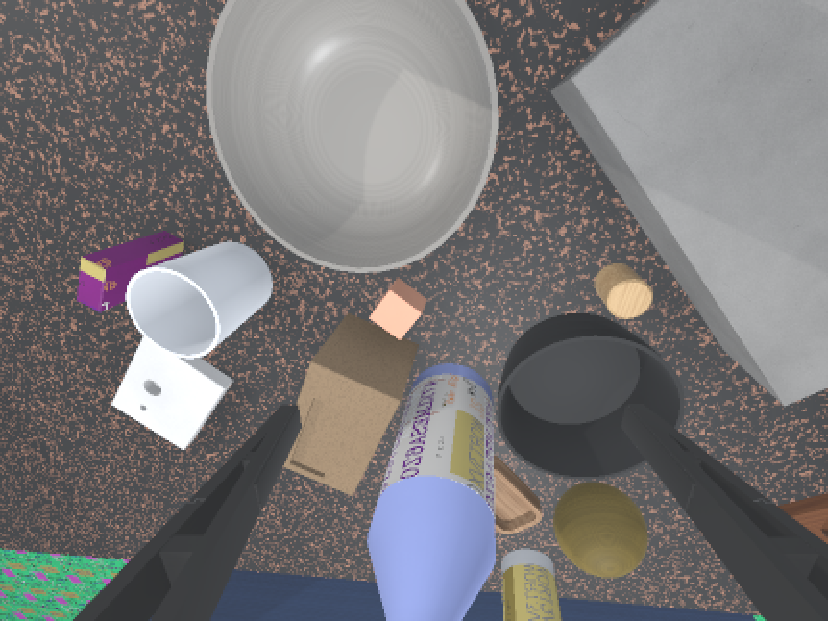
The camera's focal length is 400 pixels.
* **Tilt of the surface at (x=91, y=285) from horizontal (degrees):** 1°
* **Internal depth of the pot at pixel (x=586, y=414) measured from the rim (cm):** 4.7 cm
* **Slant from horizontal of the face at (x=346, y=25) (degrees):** 38°
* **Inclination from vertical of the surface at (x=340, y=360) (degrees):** 0°
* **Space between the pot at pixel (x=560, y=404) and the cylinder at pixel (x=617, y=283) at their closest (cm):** 0.7 cm
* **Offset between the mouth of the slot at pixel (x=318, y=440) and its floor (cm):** 0.4 cm
